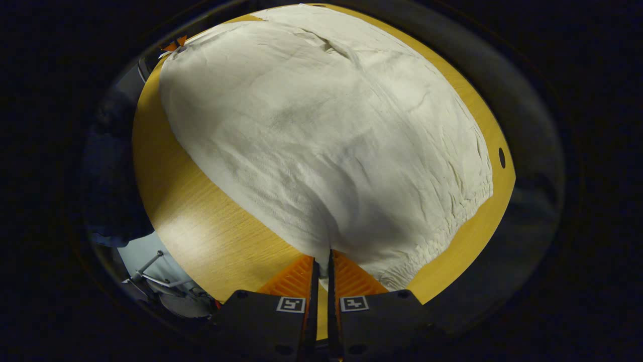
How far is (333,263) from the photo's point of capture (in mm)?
119

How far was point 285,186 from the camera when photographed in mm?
138

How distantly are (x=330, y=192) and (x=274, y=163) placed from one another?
0.06 m

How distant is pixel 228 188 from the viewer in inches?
5.35

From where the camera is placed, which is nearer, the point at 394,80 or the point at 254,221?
the point at 254,221

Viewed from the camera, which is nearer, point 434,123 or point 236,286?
point 236,286

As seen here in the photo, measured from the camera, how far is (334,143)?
0.469ft

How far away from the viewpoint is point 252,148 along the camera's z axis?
139 mm

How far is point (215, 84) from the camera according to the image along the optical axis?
13.0cm

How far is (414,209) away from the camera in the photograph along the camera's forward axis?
0.15 m

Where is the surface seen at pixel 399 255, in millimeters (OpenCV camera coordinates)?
(84, 85, 145)

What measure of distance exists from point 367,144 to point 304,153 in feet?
0.20

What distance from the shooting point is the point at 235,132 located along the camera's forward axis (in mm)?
138

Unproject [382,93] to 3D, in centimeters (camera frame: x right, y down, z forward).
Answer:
(7.2, -12.3, 15.1)

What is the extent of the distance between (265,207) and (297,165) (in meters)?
0.05

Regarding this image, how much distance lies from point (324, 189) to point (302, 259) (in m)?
0.07

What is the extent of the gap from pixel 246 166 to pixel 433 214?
20.9 cm

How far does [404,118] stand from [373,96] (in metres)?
0.04

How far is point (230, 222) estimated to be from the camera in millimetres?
129

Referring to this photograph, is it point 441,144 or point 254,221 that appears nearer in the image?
point 254,221

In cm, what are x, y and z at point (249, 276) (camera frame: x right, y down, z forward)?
(-7.7, 11.0, 13.3)
